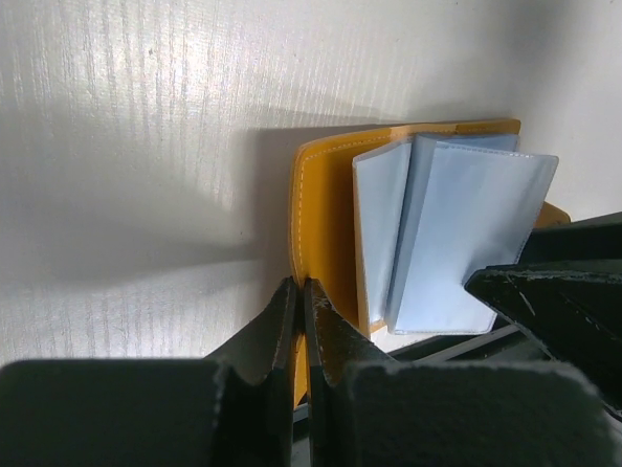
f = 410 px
In this image, is the surface at (582, 139) over 400mm away from the camera?
(A) Yes (B) No
=> B
Identify whichever of the surface at (333, 225) and the surface at (231, 9) lies farther from the camera.
(A) the surface at (231, 9) (B) the surface at (333, 225)
=> B
Please compute the straight-line distance between the surface at (415, 258) and the surface at (582, 139).
(A) 177mm (B) 1528mm (C) 745mm (D) 363mm
=> A
Figure out the depth difference between the surface at (266, 196) and the closer surface at (27, 231)
(A) 39mm (B) 74mm
=> A
Estimate the camera's range to the surface at (415, 258).
(A) 176mm (B) 120mm
=> A
Please report the distance between the lens and the surface at (528, 111).
(A) 217mm (B) 111mm
=> A
How distant is the surface at (528, 111) from the surface at (333, 225)?
(A) 142mm (B) 57mm (C) 90mm
=> A
